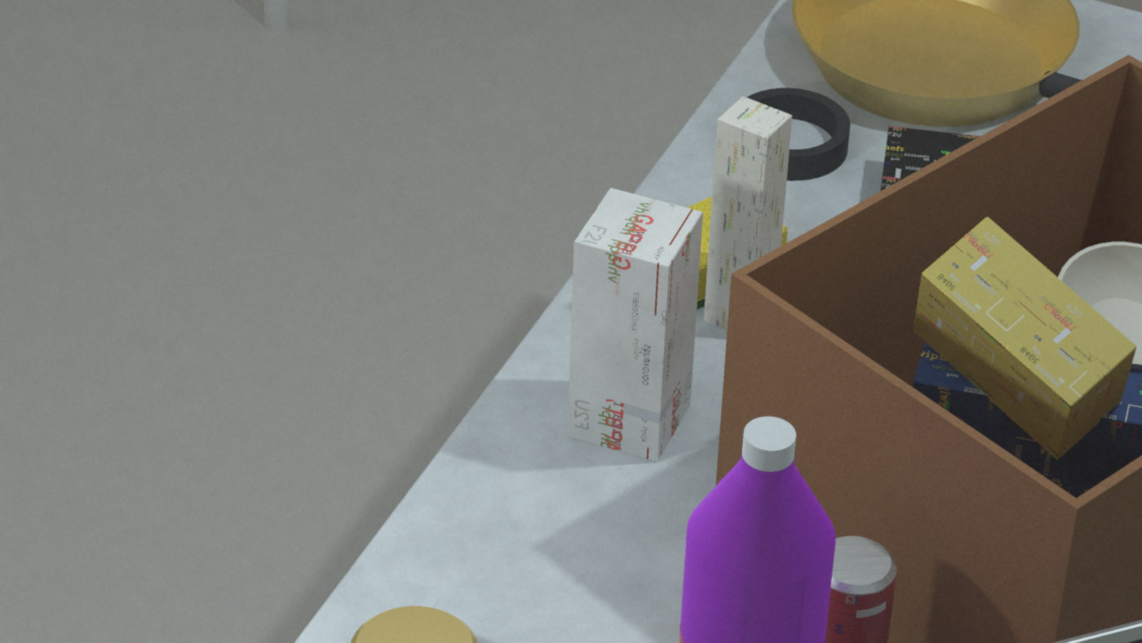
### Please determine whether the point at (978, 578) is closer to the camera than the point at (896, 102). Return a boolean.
True

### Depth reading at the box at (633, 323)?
Approx. 2.2 m.

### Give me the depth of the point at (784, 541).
Approx. 1.8 m.

